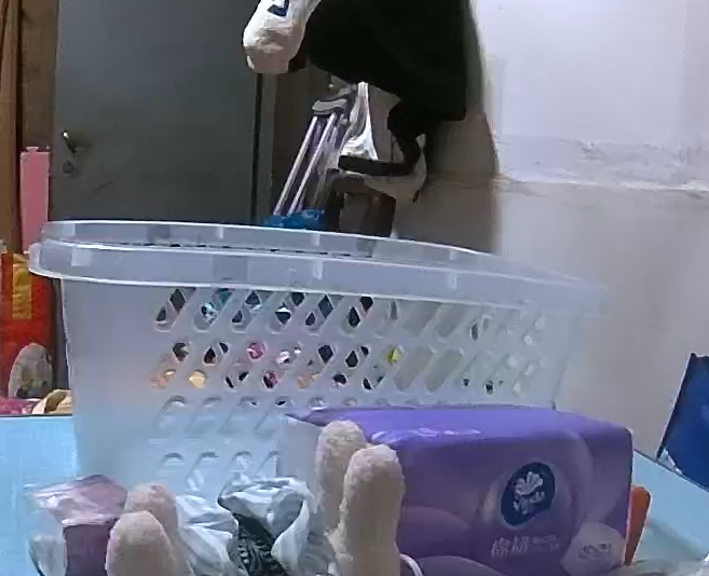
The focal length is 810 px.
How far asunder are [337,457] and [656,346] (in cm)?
98.3

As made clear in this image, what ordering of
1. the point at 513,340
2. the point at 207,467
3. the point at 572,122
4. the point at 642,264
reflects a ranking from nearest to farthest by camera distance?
the point at 207,467 < the point at 513,340 < the point at 642,264 < the point at 572,122

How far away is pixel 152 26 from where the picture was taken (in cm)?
269.2

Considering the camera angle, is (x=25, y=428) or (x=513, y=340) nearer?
(x=513, y=340)

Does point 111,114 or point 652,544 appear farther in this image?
point 111,114

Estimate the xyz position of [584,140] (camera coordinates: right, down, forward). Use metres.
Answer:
(0.381, -0.256, 1.291)

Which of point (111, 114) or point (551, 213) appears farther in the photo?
point (111, 114)

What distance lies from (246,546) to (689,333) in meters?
0.973

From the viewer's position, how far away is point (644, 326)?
115.1 cm

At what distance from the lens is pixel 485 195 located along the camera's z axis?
5.105 ft

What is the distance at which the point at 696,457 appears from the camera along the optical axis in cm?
84.0

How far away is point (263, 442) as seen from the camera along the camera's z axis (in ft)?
1.167

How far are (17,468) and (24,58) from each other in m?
2.625

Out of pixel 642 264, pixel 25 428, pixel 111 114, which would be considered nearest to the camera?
pixel 25 428

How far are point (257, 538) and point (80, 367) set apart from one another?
136 millimetres

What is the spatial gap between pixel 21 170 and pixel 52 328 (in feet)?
1.889

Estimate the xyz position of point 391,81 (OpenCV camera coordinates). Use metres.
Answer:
(0.078, -0.403, 1.528)

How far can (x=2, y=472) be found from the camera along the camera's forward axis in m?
0.385

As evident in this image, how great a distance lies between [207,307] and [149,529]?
0.438 feet

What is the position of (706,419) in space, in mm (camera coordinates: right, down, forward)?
(397, 126, 835)

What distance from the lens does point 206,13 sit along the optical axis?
2766 millimetres

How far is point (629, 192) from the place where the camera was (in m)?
1.192

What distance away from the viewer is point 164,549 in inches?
8.22
